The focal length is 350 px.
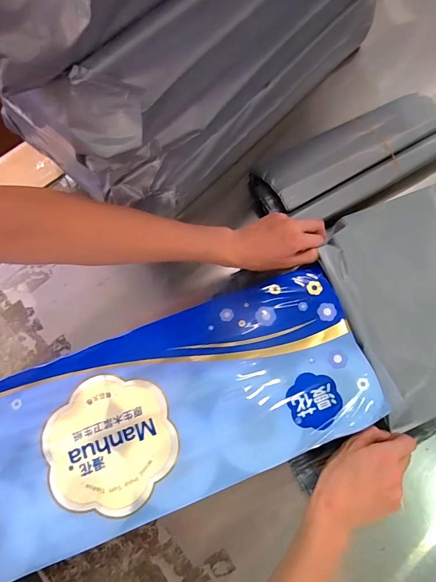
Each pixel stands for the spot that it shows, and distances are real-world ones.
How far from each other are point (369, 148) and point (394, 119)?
78 millimetres

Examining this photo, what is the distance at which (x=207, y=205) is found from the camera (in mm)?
673

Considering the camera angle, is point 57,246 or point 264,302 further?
point 264,302

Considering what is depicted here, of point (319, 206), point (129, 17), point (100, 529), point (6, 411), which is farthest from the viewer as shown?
point (319, 206)

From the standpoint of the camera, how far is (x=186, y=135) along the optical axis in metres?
0.46

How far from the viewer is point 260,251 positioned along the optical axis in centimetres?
45.5

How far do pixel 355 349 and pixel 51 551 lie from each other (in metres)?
0.40

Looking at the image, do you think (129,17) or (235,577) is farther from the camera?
(235,577)

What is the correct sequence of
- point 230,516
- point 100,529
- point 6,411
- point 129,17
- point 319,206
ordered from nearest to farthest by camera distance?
1. point 129,17
2. point 100,529
3. point 6,411
4. point 230,516
5. point 319,206

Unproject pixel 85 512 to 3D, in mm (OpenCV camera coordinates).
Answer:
(-142, 240, 389)

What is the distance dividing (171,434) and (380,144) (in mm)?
554

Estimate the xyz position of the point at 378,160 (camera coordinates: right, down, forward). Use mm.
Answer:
(270, -219, 576)

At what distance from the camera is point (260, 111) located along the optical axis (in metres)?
0.59

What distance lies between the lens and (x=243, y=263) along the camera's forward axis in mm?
463

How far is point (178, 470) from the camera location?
396 mm

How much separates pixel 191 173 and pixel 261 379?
0.33 meters

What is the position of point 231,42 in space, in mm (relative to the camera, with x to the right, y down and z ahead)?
(16, -275, 392)

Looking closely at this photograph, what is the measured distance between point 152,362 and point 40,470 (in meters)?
0.16

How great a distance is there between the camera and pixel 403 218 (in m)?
0.56

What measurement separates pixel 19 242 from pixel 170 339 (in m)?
0.20

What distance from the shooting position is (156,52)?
33.5cm

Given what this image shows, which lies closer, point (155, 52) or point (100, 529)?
point (155, 52)

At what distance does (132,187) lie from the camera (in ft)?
1.44
